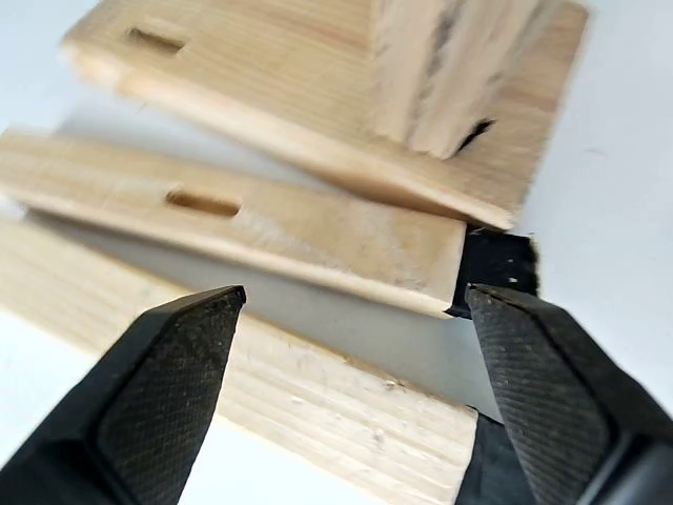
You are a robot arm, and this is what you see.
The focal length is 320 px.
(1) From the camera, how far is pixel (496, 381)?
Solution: Roughly 0.082 meters.
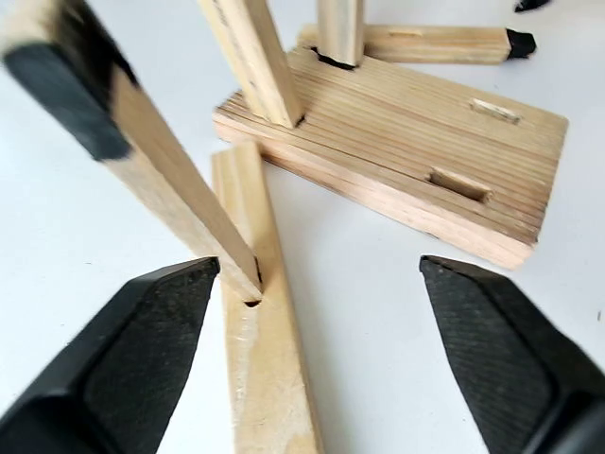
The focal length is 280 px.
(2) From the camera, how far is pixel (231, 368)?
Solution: Roughly 0.135 meters.
